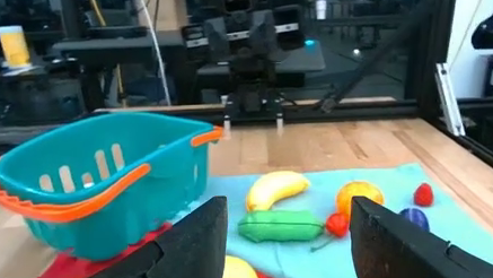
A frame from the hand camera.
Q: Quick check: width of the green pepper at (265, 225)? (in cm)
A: I'd say 3.1 cm.
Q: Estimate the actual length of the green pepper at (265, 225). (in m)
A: Probably 0.088 m.
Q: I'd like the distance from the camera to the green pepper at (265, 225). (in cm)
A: About 37.6 cm.
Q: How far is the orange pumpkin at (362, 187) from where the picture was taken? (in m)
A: I'd say 0.413 m.
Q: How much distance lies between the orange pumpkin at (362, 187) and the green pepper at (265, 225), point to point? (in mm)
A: They're about 122 mm apart.
